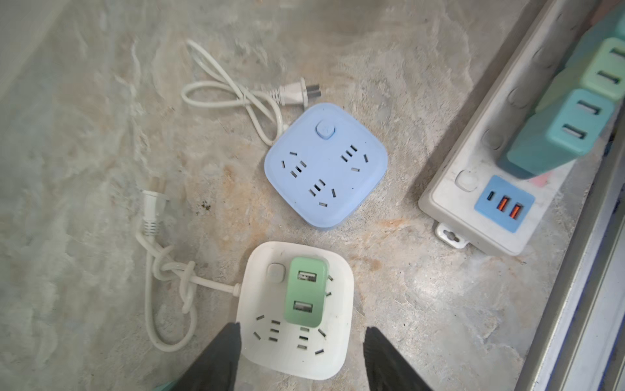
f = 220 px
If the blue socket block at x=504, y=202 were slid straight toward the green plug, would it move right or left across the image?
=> Left
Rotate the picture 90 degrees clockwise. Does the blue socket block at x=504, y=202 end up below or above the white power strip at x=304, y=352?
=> Below
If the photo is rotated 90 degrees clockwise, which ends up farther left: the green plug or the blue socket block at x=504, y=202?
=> The green plug
